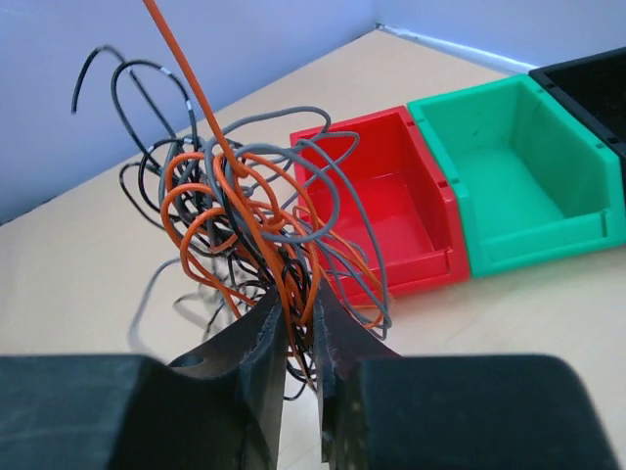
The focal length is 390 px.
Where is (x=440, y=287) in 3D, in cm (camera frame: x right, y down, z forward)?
(10.8, 4.2, 33.1)

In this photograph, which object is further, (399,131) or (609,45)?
(609,45)

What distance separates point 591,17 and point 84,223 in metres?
0.657

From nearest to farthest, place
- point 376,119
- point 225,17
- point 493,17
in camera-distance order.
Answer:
point 376,119
point 493,17
point 225,17

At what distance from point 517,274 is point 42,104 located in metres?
0.629

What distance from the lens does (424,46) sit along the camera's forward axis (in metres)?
0.621

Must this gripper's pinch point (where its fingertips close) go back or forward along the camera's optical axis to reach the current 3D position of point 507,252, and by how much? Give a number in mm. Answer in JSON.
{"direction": "forward", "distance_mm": 146}

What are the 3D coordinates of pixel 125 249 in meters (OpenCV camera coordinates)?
(-0.223, 0.013, 0.453)

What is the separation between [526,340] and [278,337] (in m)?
0.254

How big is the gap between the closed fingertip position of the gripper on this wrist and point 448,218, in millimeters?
180

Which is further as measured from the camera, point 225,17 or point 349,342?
point 225,17

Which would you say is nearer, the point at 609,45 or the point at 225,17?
the point at 609,45

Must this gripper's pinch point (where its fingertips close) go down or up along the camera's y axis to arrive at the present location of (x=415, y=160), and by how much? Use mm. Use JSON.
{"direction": "up", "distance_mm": 89}

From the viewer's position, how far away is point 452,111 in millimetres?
384

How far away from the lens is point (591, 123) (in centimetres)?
30.5

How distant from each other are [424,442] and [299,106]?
0.583 metres

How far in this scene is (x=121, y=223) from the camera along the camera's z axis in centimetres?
48.7

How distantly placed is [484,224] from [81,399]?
375mm

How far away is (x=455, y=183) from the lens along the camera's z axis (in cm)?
29.7

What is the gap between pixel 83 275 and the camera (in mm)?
440

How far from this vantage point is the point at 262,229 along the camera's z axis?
13.0 centimetres

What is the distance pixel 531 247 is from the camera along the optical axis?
294 mm

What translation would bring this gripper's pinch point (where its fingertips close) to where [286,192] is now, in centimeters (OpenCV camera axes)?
(-2.9, -7.3, 30.8)

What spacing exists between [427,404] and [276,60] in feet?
2.379

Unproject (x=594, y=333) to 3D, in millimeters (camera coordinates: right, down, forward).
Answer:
(204, 70, 279)

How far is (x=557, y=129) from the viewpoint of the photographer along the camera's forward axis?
32.8 cm

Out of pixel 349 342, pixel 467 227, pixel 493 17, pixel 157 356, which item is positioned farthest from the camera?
pixel 493 17
